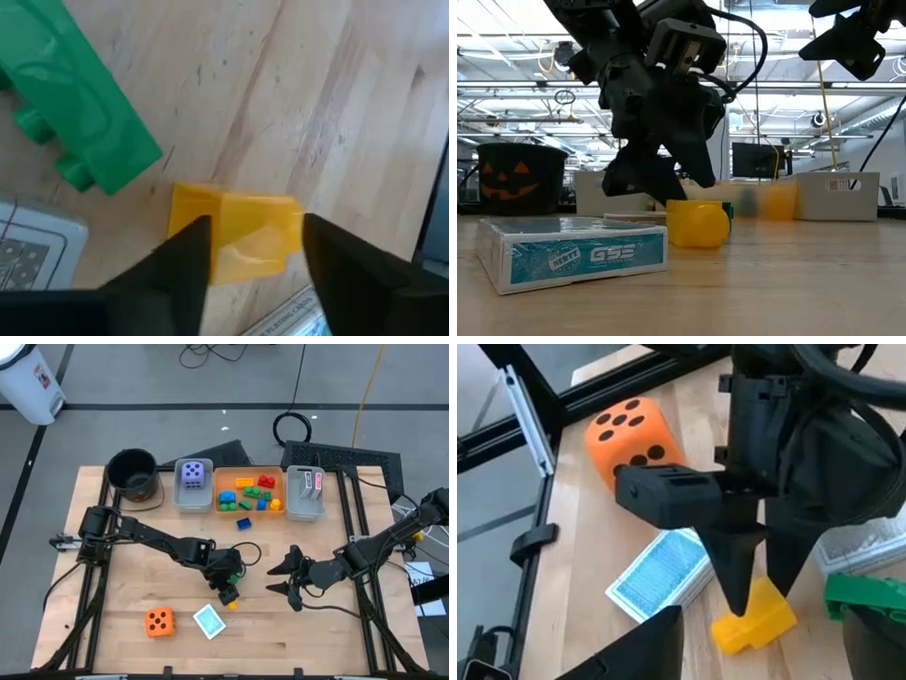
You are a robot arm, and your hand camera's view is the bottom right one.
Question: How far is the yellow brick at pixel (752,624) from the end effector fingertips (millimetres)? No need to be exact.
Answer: Around 174 mm.

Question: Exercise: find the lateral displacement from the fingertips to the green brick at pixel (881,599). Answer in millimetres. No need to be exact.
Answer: 88 mm right.

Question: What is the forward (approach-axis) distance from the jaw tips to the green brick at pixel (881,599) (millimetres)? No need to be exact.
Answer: Around 132 mm.

